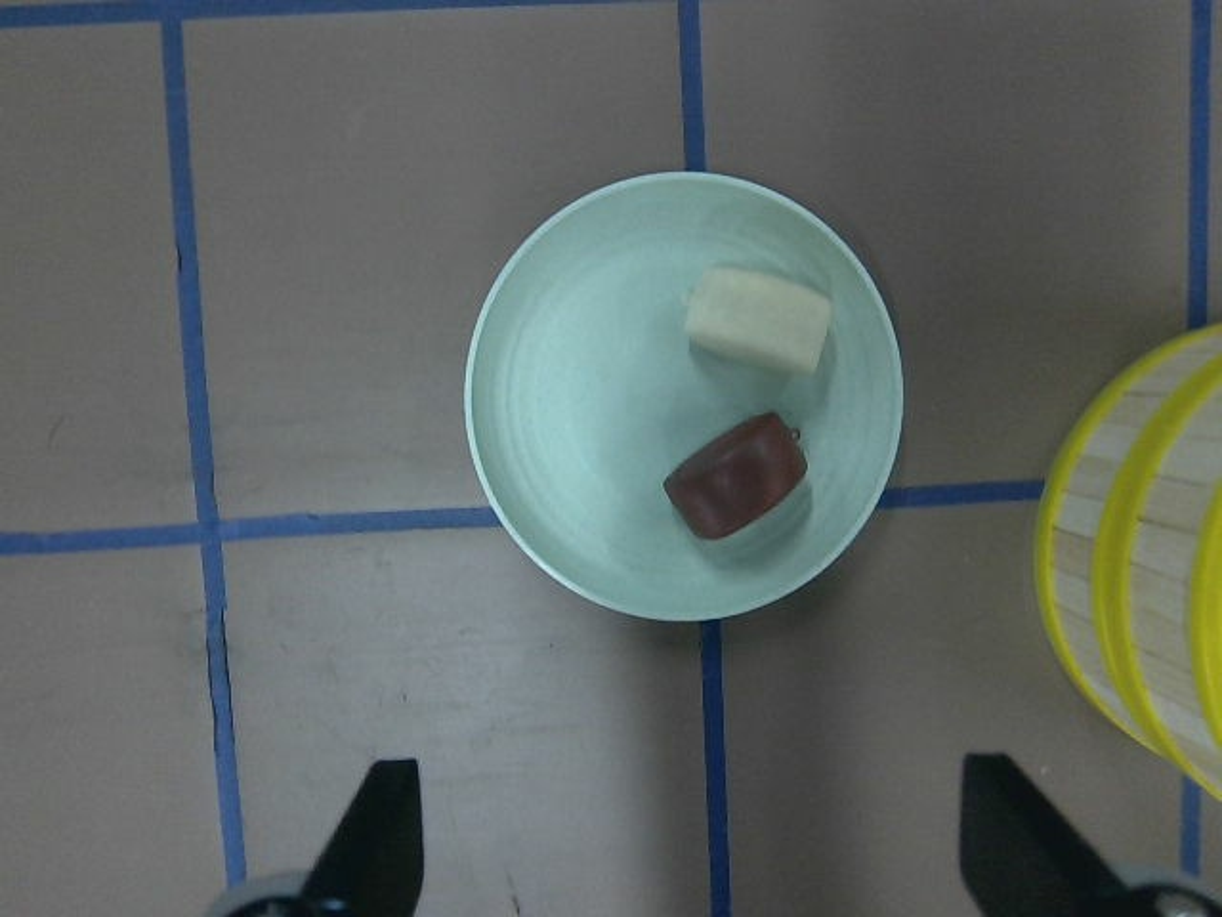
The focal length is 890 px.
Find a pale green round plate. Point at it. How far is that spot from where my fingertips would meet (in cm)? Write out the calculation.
Where the fingertips would meet: pixel (684, 779), depth ≈ 16.0 cm
Pale green round plate: pixel (592, 396), depth ≈ 42.2 cm
Forward = object depth − fingertip depth = 42.2 − 16.0 = 26.2 cm
Right of the fingertips ≈ -2.4 cm
Down from the fingertips ≈ -8.9 cm
Total distance = √(forward² + right² + down²) = √(26.2² + (-2.4)² + (-8.9)²) = 27.8 cm
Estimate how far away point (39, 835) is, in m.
0.436
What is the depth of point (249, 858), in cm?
44.0
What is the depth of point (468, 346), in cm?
42.3
